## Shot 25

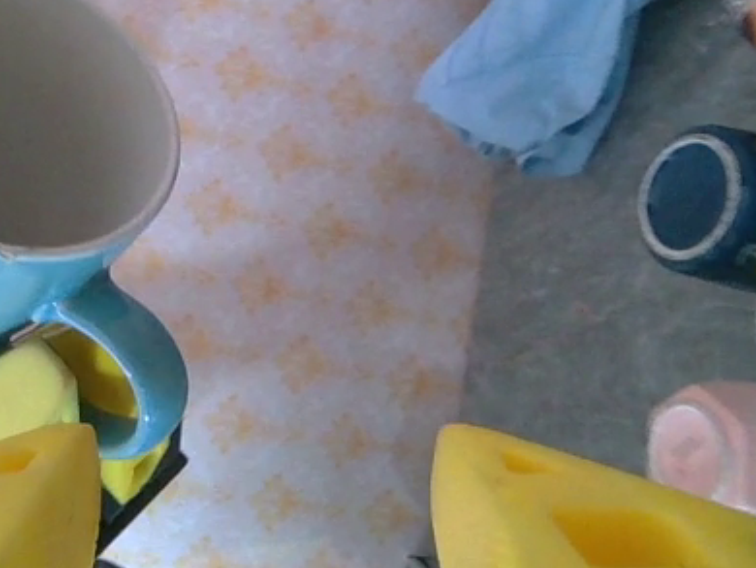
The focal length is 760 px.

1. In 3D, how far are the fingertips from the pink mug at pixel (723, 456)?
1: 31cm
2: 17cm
1
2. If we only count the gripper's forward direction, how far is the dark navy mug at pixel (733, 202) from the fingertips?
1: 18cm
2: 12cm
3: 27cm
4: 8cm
3
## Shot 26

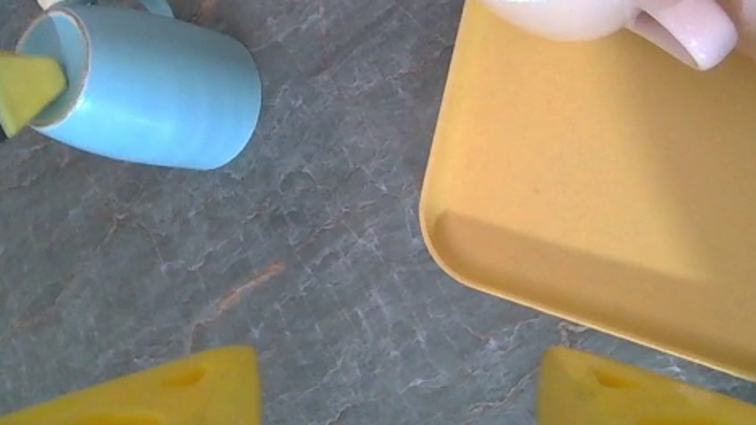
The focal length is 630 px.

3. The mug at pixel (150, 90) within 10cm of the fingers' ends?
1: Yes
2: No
2
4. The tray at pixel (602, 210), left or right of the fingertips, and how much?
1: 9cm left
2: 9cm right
2
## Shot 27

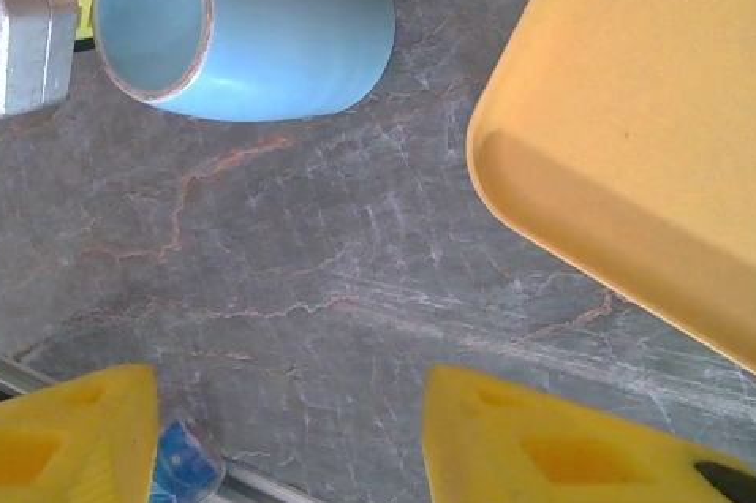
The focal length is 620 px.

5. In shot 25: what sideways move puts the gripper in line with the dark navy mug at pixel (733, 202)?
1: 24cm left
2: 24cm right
2
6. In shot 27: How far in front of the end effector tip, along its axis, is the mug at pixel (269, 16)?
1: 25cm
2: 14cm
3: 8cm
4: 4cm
2
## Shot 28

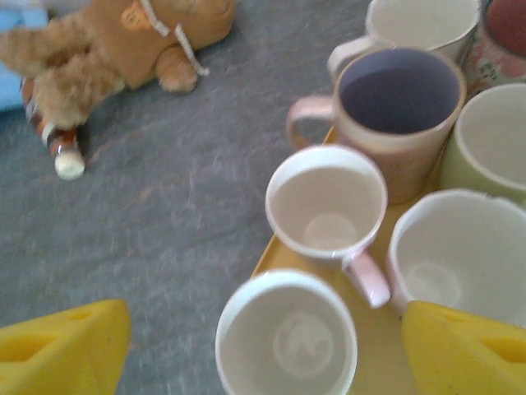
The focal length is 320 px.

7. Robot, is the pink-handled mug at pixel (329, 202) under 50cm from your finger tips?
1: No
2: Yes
2
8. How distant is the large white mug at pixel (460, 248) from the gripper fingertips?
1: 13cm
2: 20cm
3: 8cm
2
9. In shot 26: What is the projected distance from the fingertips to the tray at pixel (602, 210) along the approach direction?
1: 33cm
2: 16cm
2
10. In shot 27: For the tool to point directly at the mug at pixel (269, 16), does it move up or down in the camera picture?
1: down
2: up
2
